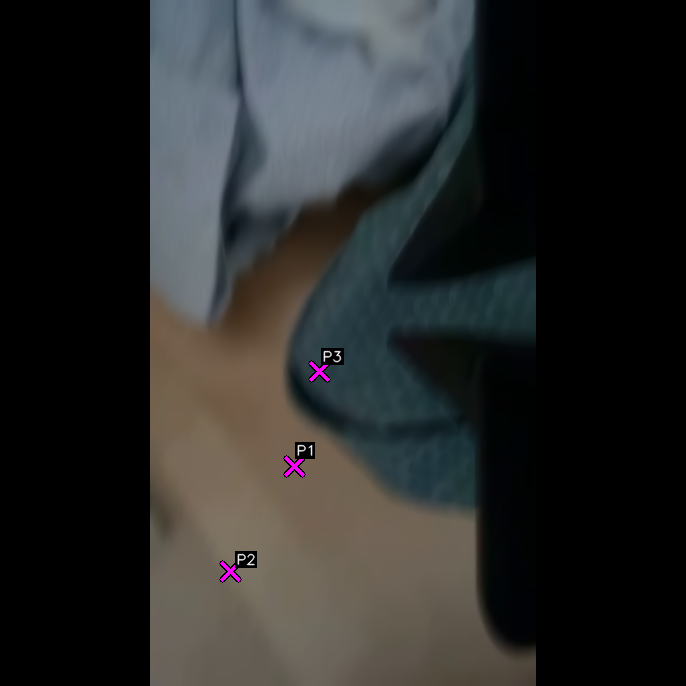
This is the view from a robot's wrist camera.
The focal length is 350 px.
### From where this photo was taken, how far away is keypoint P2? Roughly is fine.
Around 19 centimeters.

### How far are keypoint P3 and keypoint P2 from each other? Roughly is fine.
Around 14 centimeters.

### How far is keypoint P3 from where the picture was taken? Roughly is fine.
Around 15 centimeters.

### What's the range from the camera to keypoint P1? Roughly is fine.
Around 20 centimeters.

